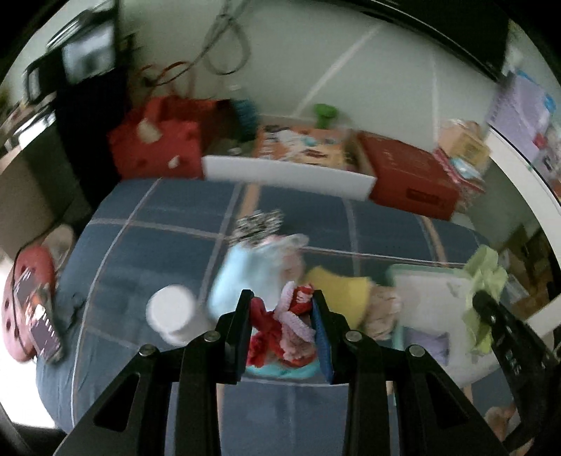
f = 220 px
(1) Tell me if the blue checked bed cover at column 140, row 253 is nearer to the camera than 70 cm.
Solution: yes
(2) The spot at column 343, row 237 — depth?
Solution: Close to 39.0 cm.
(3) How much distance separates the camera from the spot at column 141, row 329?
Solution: It's roughly 24.6 cm from the lens.
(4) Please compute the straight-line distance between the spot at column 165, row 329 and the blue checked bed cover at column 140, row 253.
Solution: The distance is about 20.3 cm.
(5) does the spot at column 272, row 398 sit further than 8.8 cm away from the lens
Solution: yes
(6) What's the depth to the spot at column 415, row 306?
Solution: Roughly 30.8 cm from the viewpoint.
